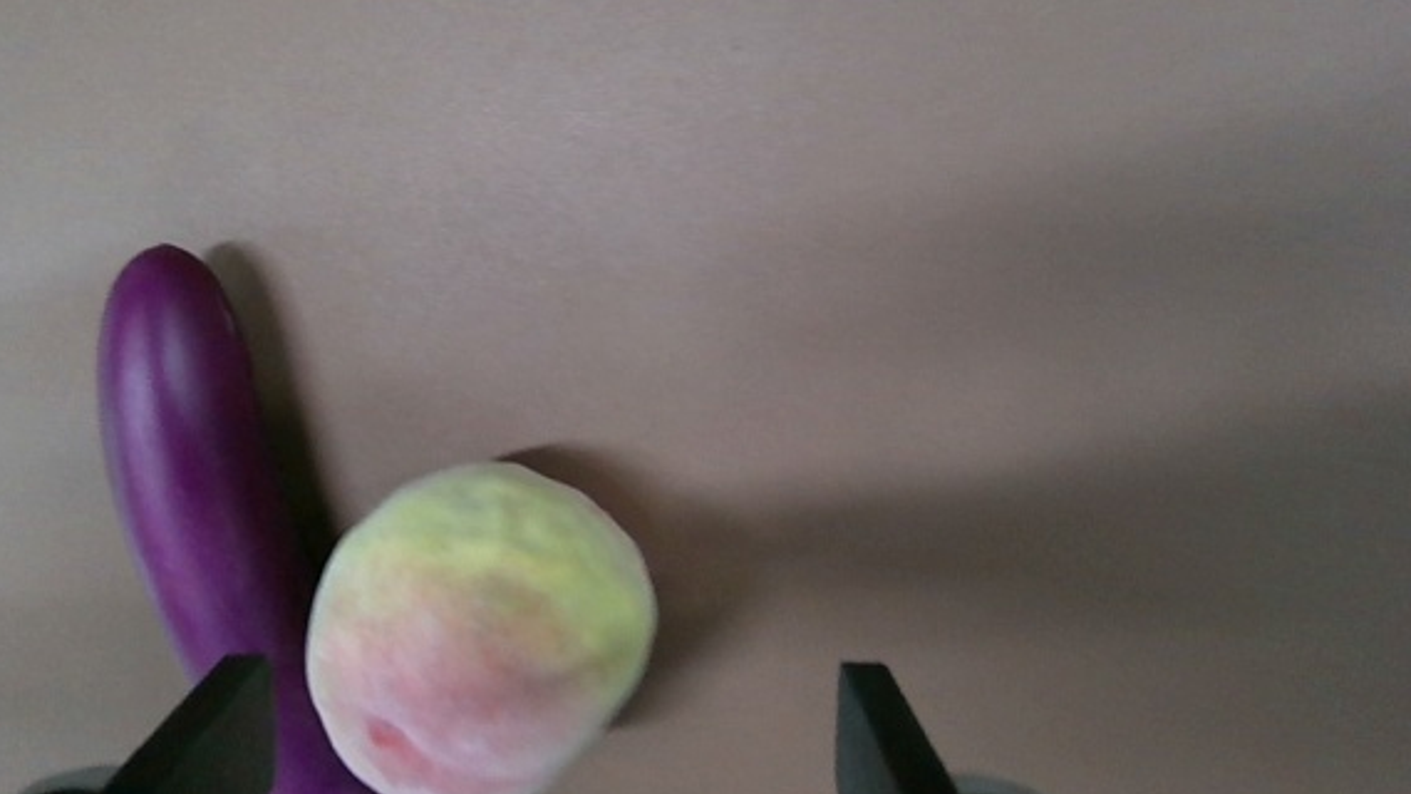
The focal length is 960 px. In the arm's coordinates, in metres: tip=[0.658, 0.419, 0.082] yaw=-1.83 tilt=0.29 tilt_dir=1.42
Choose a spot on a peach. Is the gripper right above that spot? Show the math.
Peach: at (484, 614)
Spot straight below the gripper: (640, 572)
Offset right in the image: about -0.024 m
Offset up in the image: about 0.000 m
Image right, in the arm's axes = (cos(yaw), sin(yaw)) = (cos(-1.83), sin(-1.83)) = (-0.256, -0.967)
Image up, in the arm's axes = (-sin(yaw), cos(yaw)) = (0.967, -0.256)
Move = offset right * image right + offset up * image up = -0.024 * (-0.256, -0.967) + 0.000 * (0.967, -0.256) = (0.006, 0.023) m
Goal = tip + move = (0.658, 0.419) + (0.006, 0.023) = (0.664, 0.442) m
Length of the move = sqrt(0.006^2 + 0.023^2) = 0.024 m
Lined up (within 0.02 m)? 0.024 >= 0.02, so no
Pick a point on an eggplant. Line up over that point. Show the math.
Eggplant: at (204, 509)
Spot straight below the gripper: (640, 572)
Offset right in the image: about -0.104 m
Offset up in the image: about 0.010 m
Image right, in the arm's axes = (cos(yaw), sin(yaw)) = (cos(-1.83), sin(-1.83)) = (-0.256, -0.967)
Image up, in the arm's axes = (-sin(yaw), cos(yaw)) = (0.967, -0.256)
Move = offset right * image right + offset up * image up = -0.104 * (-0.256, -0.967) + 0.010 * (0.967, -0.256) = (0.036, 0.098) m
Goal = tip + move = (0.658, 0.419) + (0.036, 0.098) = (0.694, 0.517) m
Length of the move = sqrt(0.036^2 + 0.098^2) = 0.104 m
Lined up to begin with (within 0.02 m)? 0.104 >= 0.02, so no
